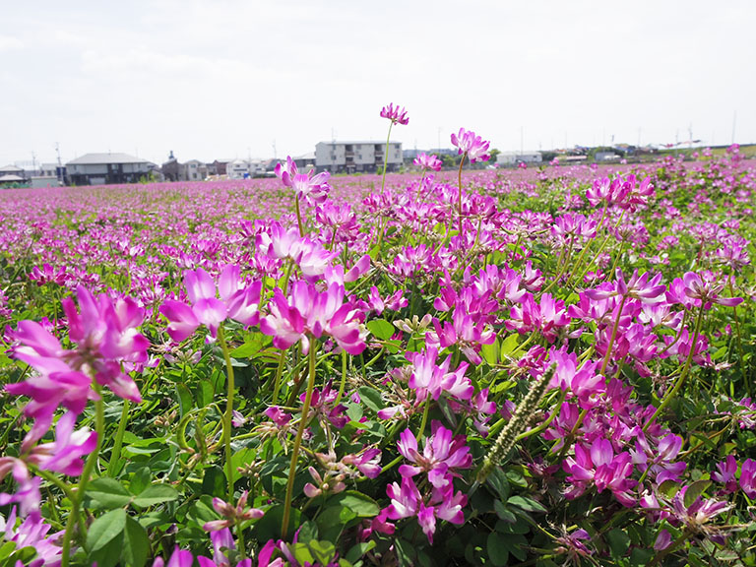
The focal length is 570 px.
Query: Planning a pinch grasp: is the pink flower near (313, 318) narrower than the 80 mm finger gap? Answer in JSON.
Result: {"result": true}
Query: distance the tall flower stalk near (298, 439) and the pink flower near (313, 318)
(Unit: millimetres) Answer in JSON.
Result: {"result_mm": 45}
